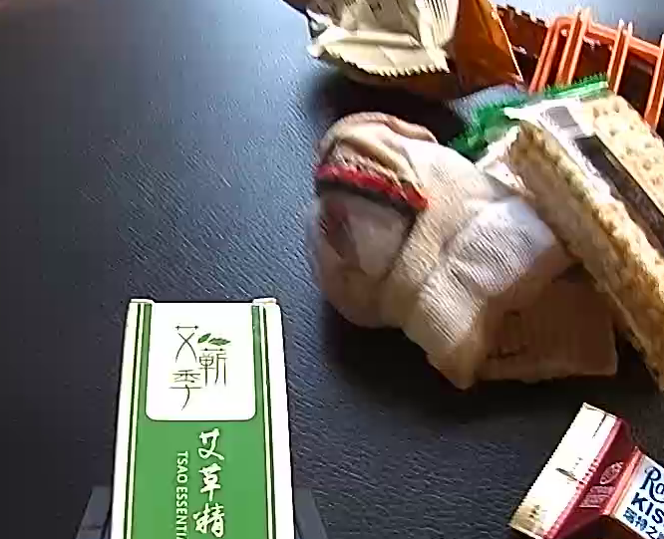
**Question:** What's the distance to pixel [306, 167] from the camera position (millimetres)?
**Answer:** Approximately 233 mm

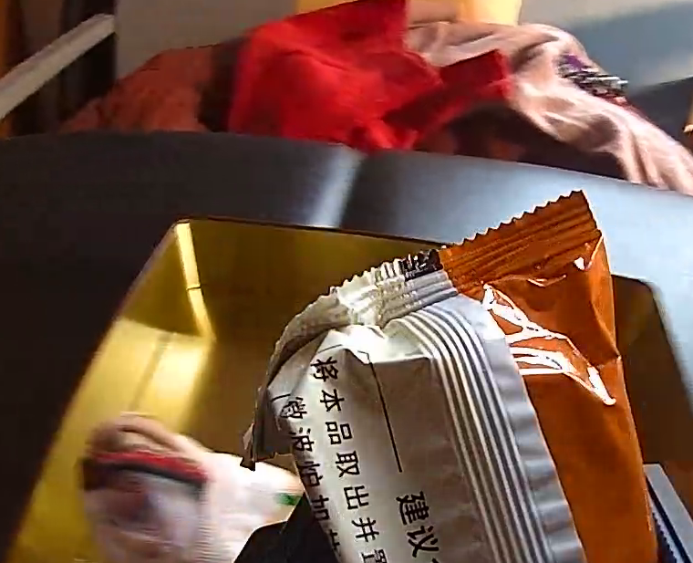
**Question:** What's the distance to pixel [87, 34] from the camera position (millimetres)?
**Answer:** Approximately 886 mm

